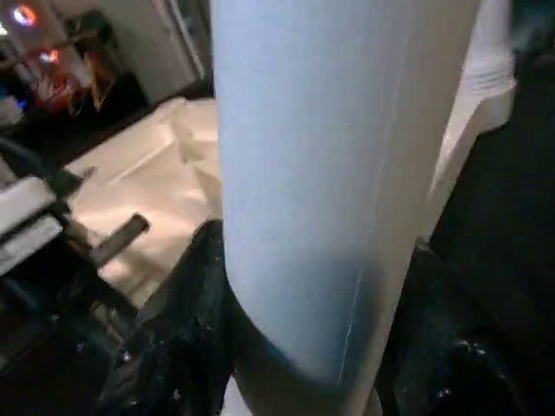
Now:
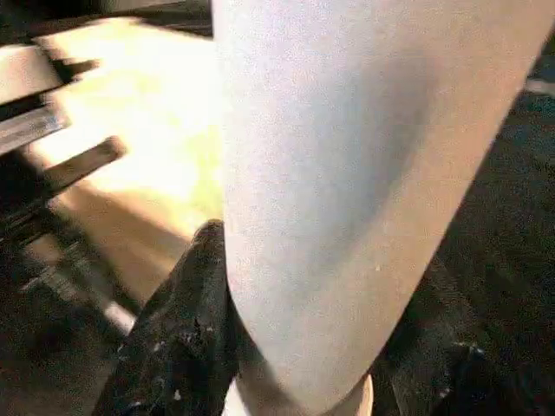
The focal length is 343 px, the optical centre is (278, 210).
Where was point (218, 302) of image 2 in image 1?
on the gripper
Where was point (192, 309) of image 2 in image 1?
on the gripper
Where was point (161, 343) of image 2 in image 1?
on the gripper
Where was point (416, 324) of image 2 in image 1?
on the gripper
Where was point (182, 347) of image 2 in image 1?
on the gripper
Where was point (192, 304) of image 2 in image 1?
on the gripper
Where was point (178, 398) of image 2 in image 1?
on the gripper
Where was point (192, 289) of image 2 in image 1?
on the gripper
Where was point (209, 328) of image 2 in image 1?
on the gripper
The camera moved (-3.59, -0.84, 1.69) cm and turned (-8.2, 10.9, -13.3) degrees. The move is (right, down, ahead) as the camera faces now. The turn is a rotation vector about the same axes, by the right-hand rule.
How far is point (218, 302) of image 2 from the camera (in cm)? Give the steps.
In image 1: it moves with the camera, so can't triangulate
Depth by eye ≈ 7.2 cm
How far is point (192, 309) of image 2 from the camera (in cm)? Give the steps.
In image 1: it moves with the camera, so can't triangulate
Depth by eye ≈ 6.7 cm
